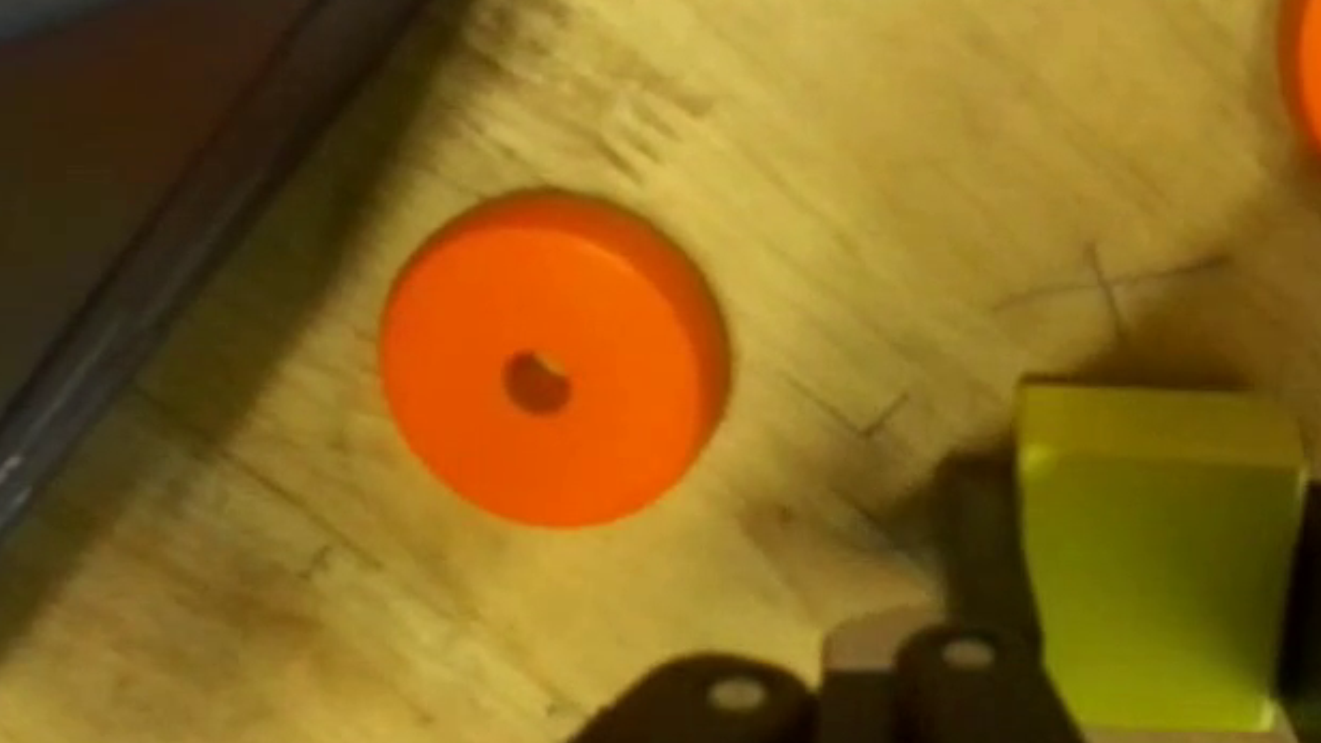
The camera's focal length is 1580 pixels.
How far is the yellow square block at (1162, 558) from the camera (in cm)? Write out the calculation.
Physical size ≈ 3.6 cm
Edge pixels: (1162, 389), (1162, 731)
Size in the image = 731 − 389 = 342 px
Distance from the camera = focal length × physical size / size in the image = 1580 × 3.6 / 342 = 16.6 cm
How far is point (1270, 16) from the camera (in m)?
0.150
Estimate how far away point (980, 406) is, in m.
0.172
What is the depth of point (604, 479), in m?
0.171
